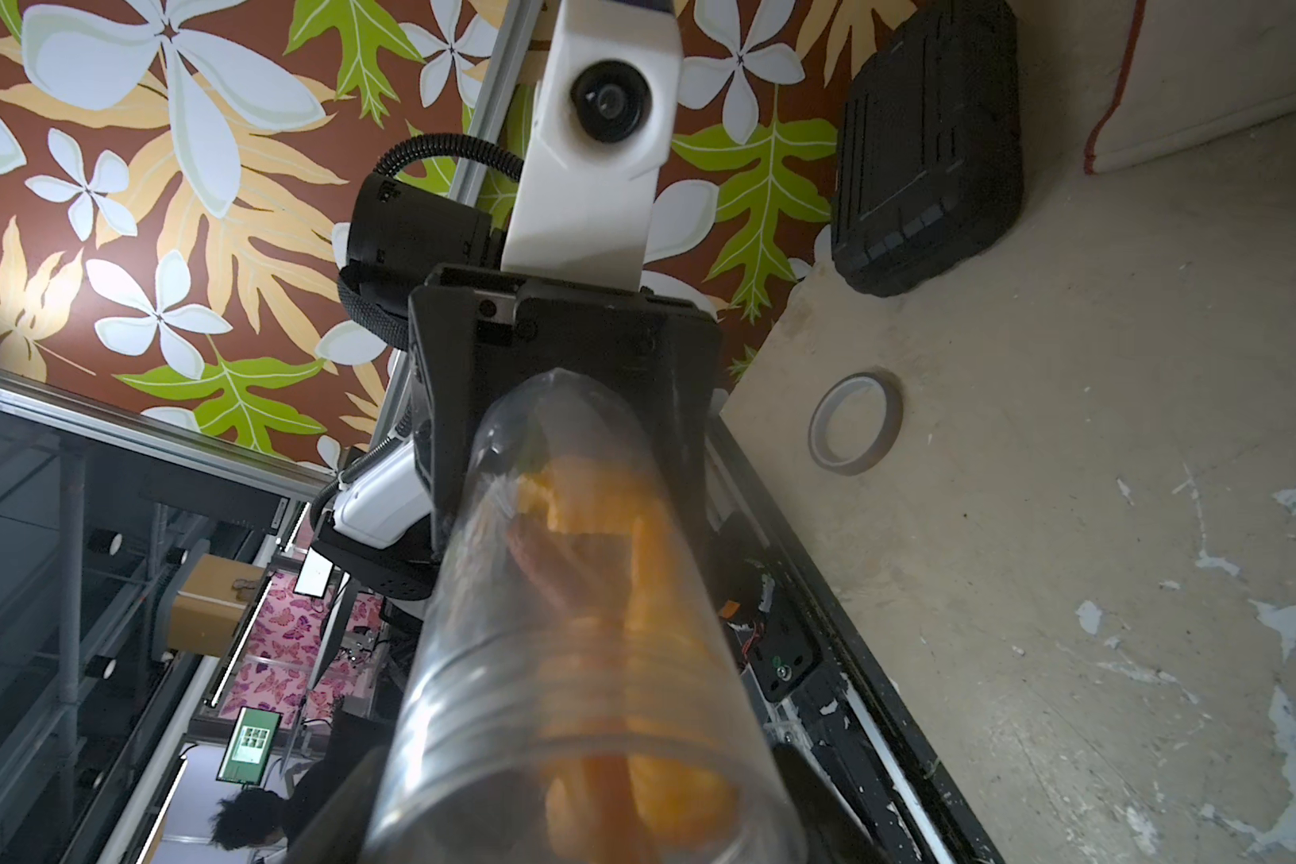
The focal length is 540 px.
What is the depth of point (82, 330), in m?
0.625
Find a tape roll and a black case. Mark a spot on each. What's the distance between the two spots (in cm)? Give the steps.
Tape roll: pixel (870, 379), depth: about 49.5 cm
Black case: pixel (928, 176), depth: about 43.0 cm
Offset across the image: about 14.2 cm
Depth offset = 49.5 - 43.0 = 6.5 cm
Total distance = sqrt(offset across the image^2 + depth offset^2) = sqrt(14.2^2 + 6.5^2) = 15.6 cm
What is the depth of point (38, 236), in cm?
57.0
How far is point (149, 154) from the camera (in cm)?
54.4
